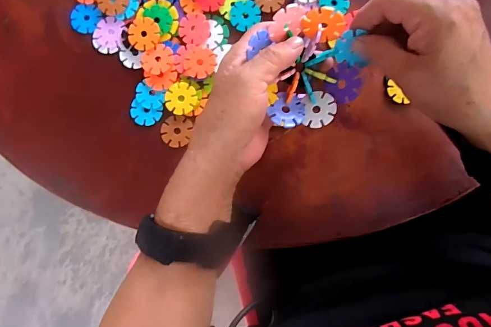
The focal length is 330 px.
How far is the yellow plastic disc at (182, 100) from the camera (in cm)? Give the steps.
Edges: (164, 98), (199, 98)
Actual span ≈ 3.5 cm
Span in the image = 199 − 164 = 35 px
Distance from the camera = focal length × actual span / span in the image = 330 × 3.5 / 35 = 33.0 cm
